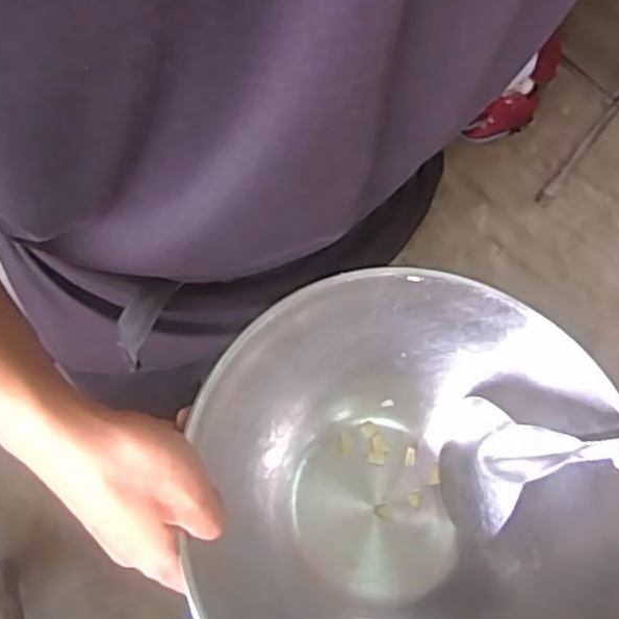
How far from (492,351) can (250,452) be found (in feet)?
0.516

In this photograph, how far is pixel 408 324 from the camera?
44.0 cm

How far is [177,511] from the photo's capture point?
0.323m

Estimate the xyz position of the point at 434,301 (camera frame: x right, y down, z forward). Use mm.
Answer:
(71, -7, 429)

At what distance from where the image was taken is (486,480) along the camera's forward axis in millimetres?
411

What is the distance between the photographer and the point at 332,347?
1.448ft

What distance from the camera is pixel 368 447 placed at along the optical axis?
18.33 inches

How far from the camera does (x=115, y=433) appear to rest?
1.016 ft

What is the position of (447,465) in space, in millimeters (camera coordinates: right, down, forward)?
(80, 91, 448)

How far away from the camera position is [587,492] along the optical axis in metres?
0.426

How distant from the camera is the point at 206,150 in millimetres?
278

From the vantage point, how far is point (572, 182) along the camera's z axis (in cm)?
151.0

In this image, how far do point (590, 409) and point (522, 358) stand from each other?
0.044 m

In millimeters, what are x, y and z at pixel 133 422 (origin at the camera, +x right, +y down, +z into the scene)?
(-81, 50, 315)
